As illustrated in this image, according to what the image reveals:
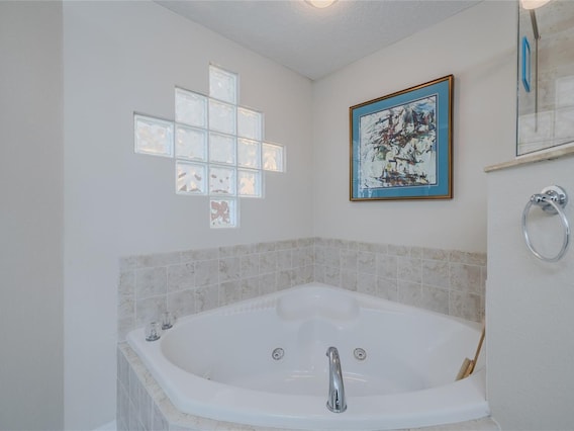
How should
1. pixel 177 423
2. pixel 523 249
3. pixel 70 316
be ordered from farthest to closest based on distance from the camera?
pixel 70 316 > pixel 177 423 > pixel 523 249

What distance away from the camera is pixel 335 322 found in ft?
6.25

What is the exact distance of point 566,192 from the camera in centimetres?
60

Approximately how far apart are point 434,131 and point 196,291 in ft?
6.08

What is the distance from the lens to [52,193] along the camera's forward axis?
126cm

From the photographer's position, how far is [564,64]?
1.08 meters

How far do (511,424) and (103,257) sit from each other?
1806 mm

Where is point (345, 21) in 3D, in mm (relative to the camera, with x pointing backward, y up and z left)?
(-1606, 1226, -374)

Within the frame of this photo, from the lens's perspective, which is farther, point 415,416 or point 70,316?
point 70,316

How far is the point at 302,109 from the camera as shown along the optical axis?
7.53 feet

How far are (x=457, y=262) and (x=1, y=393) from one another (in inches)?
92.6

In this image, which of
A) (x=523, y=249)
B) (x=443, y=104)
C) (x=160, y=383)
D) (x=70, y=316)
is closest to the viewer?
(x=523, y=249)

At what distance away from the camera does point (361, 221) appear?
203 cm

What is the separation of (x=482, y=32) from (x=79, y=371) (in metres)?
2.84

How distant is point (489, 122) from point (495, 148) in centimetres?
15

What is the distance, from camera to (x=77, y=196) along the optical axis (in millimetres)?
1315

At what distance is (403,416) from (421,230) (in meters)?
1.18

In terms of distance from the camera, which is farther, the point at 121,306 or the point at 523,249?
the point at 121,306

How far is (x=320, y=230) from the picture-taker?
233cm

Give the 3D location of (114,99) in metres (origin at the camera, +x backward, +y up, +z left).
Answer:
(-1.41, 0.62, 0.91)

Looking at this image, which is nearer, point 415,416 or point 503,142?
point 415,416

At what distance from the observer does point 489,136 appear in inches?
55.9

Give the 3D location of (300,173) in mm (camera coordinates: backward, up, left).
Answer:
(-2287, 374, -131)
